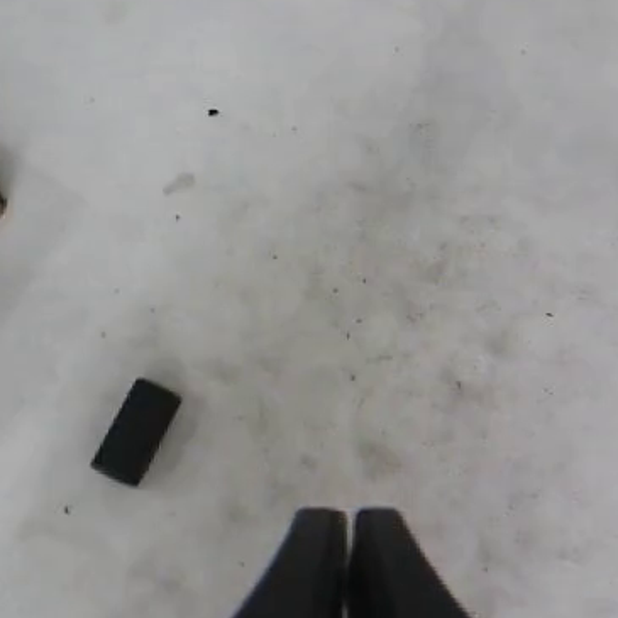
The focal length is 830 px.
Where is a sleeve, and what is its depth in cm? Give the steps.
Pixel: (136, 432)
Edge pixels: (112, 480), (160, 387)
Apparent size = sqrt((160 - 112)^2 + (480 - 387)^2) = 105 px
Real size ≈ 3.5 cm
Depth = focal length * real size / apparent size = 830 * 3.5 / 105 = 27.7 cm
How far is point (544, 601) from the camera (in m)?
0.293
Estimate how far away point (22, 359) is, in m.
0.306
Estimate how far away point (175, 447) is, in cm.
30.1
